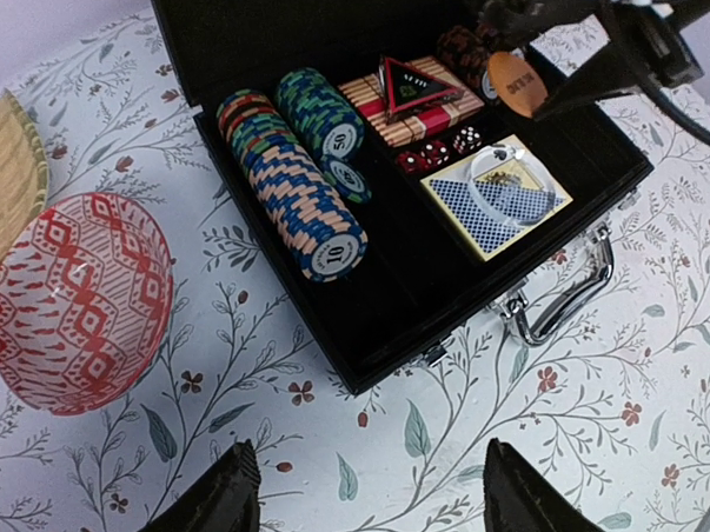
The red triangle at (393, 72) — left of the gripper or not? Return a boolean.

false

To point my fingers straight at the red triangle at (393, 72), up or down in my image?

up

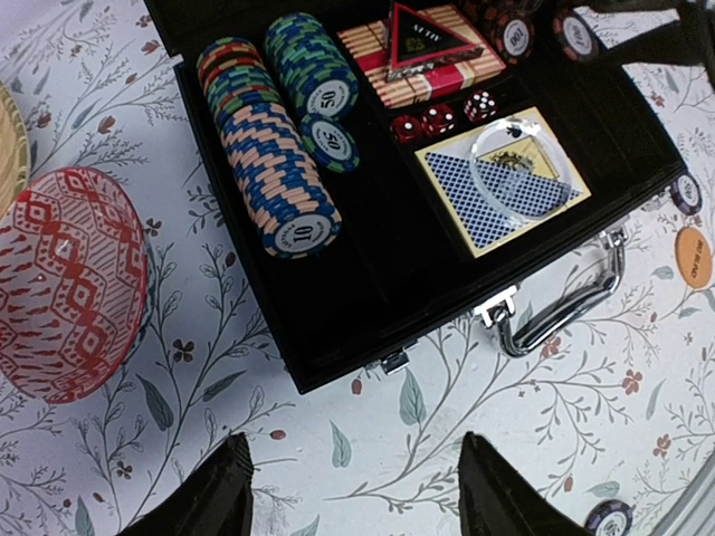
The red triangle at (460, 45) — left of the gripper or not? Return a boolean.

false

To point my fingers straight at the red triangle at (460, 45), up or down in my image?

up

